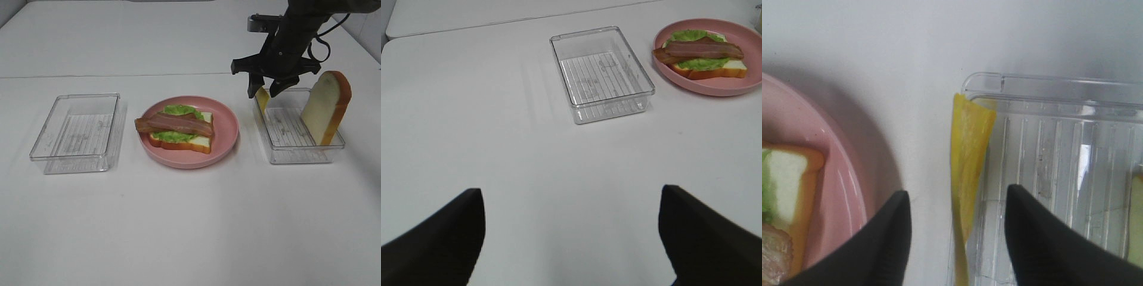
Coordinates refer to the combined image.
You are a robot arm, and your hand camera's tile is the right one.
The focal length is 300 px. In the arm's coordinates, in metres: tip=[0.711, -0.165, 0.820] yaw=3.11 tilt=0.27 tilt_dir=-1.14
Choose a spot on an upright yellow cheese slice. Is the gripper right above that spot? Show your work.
Upright yellow cheese slice: at (970, 149)
Spot straight below the gripper: (955, 199)
Gap right in the picture ≈ 0.005 m
Gap up in the picture ≈ 0.018 m
Picture right, in the arm's axes = (cos(yaw), sin(yaw)) = (cos(3.11), sin(3.11)) = (-1.000, 0.032)
Picture up, in the arm's axes = (-sin(yaw), cos(yaw)) = (-0.032, -1.000)
Move = gap right * picture right + gap up * picture up = 0.005 * (-1.000, 0.032) + 0.018 * (-0.032, -1.000) = (-0.006, -0.018) m
Goal = tip + move = (0.711, -0.165) + (-0.006, -0.018) = (0.705, -0.183) m
Length of the move = sqrt((-0.006)^2 + (-0.018)^2) = 0.019 m
Lined up (within 0.02 m)? 0.019 < 0.02, so yes
